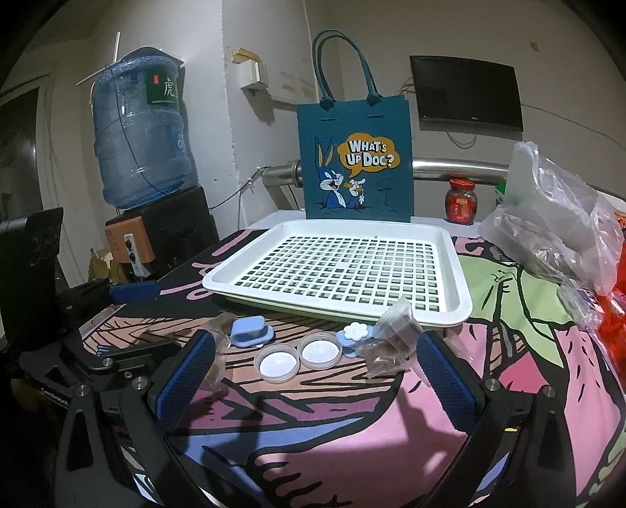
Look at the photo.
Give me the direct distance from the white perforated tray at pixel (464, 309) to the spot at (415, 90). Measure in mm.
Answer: 1618mm
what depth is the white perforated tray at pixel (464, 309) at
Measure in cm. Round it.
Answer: 19cm
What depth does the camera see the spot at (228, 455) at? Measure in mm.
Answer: 122mm
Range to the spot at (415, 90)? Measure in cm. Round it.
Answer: 118cm
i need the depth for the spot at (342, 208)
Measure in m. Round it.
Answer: 0.56m
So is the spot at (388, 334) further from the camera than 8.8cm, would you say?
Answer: yes
